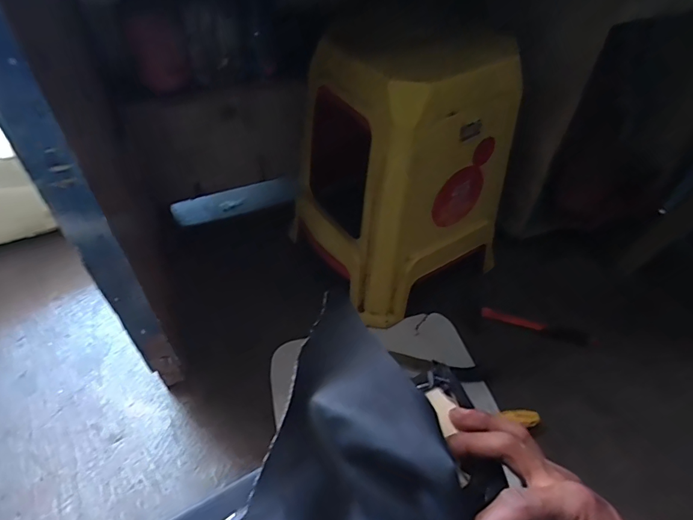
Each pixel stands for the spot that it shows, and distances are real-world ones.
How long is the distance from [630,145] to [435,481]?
1.07 meters

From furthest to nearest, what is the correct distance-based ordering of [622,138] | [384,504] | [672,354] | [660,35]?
[622,138] > [672,354] > [660,35] > [384,504]

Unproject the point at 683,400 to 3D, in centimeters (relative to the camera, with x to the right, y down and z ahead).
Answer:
(64.0, 26.7, 84.7)

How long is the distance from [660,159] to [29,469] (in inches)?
54.18

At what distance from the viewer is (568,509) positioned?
11.22 inches

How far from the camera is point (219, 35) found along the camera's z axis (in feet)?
2.44

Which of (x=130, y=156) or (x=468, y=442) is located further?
(x=130, y=156)

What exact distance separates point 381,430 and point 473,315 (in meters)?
0.62

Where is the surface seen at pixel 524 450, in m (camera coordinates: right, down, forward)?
(0.128, 0.137, 0.319)

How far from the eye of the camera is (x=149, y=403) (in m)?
0.78

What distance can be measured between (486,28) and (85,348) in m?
0.93

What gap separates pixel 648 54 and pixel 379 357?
0.86 meters

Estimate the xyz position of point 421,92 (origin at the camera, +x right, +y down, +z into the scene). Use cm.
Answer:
(10.2, -22.8, 60.2)

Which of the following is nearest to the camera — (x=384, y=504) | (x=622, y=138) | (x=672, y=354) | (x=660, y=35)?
(x=384, y=504)

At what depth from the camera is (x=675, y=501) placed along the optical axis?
28.91 inches

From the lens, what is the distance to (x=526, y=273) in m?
1.01

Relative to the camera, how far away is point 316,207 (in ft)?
2.88

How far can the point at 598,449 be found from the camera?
78.7 centimetres

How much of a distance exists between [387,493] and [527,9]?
2.422 feet

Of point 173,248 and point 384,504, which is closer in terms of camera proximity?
point 384,504

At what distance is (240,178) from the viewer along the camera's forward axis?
107.0 cm

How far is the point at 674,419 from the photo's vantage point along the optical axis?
82.2 cm

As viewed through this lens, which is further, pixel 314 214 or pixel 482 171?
pixel 314 214
